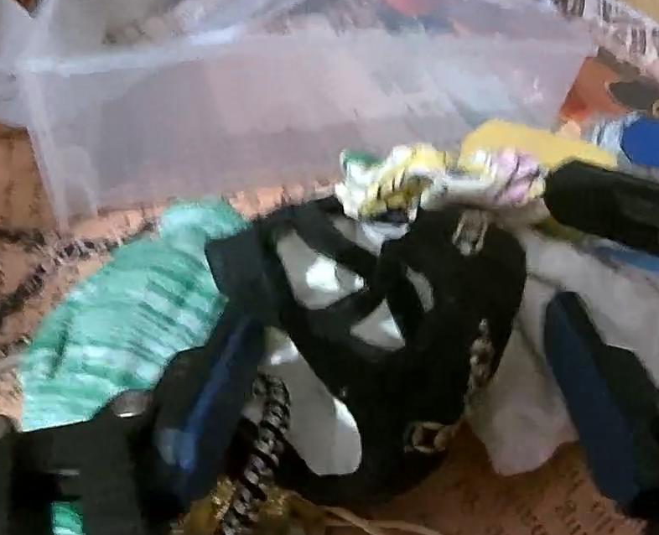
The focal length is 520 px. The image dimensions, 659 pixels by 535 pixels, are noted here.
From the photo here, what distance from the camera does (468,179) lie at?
14.0 centimetres

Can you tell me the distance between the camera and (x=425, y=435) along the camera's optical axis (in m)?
0.09

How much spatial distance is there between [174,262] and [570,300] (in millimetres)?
101

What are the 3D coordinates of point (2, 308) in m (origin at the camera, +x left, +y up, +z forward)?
(0.128, -0.022, 0.172)

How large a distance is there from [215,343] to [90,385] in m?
0.04

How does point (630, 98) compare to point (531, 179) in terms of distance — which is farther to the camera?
point (630, 98)

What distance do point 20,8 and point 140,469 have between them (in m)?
0.30

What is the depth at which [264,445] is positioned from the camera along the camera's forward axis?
0.11 meters

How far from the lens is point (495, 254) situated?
118 millimetres

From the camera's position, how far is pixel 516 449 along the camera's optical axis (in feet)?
0.40

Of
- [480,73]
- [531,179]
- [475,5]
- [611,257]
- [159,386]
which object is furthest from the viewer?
[475,5]

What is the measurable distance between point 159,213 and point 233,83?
0.07 meters

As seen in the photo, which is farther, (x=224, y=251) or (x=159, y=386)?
(x=224, y=251)

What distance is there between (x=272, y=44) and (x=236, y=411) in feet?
0.41

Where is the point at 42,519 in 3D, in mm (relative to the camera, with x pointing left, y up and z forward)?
(50, -45, 71)

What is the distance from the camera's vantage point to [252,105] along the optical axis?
0.19 metres

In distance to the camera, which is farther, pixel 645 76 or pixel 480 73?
pixel 645 76

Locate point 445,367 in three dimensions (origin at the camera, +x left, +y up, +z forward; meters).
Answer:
(-0.021, -0.019, 0.094)

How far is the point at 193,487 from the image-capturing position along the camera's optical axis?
0.250ft

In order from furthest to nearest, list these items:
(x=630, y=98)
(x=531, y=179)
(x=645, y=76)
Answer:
(x=645, y=76) > (x=630, y=98) > (x=531, y=179)

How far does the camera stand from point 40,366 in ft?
0.41

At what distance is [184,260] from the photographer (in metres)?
0.14

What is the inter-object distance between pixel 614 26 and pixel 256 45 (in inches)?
17.29
